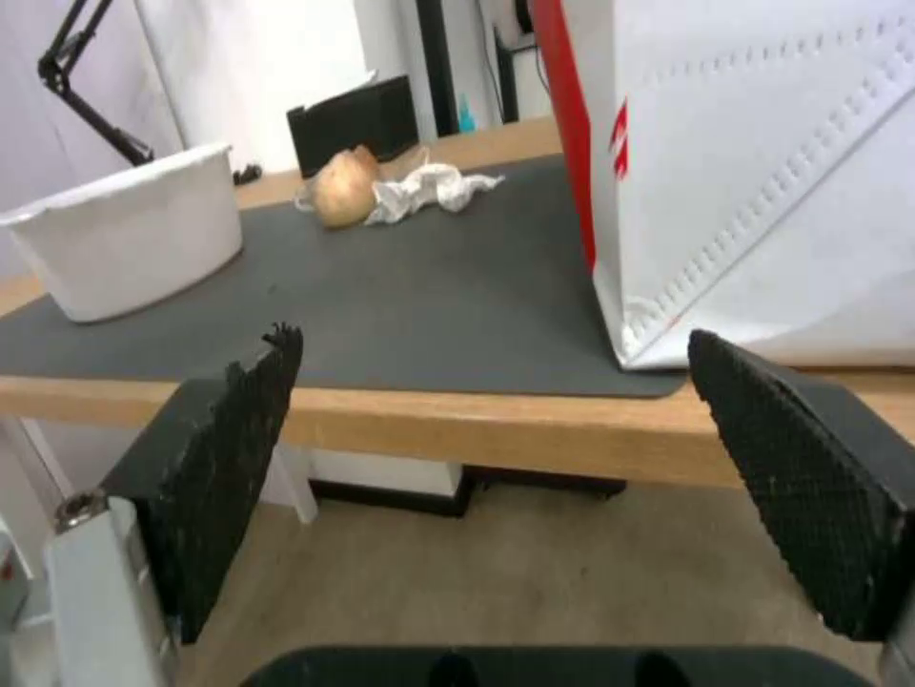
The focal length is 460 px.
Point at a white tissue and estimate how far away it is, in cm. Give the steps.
Position in the image: (437, 182)
Opposite edges: (375, 199), (503, 177)
Span in the image = √((503 − 375)² + (199 − 177)²) = 130 px
Actual span ≈ 14.7 cm
Distance from the camera = focal length × actual span / span in the image = 460 × 14.7 / 130 = 52.0 cm
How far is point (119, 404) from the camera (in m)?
0.354
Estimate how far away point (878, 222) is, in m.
0.158
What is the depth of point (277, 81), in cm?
103.7
